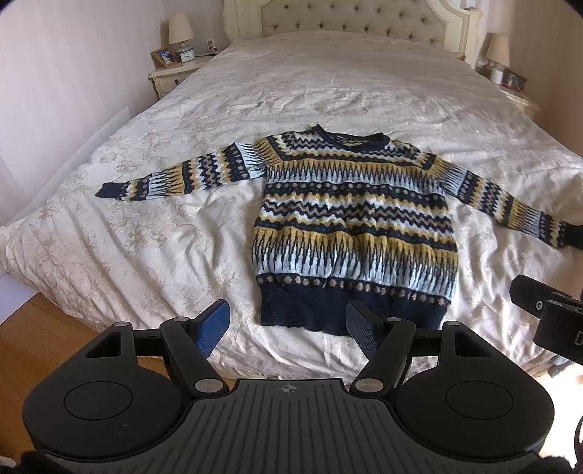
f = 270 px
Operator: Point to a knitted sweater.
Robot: (355, 222)
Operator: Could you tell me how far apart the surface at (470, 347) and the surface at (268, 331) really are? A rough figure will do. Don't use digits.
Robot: three hundred forty-one millimetres
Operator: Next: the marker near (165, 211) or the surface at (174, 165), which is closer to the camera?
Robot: not in this picture
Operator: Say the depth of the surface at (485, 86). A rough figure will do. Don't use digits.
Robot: nine hundred eighty-six millimetres
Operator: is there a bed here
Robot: yes
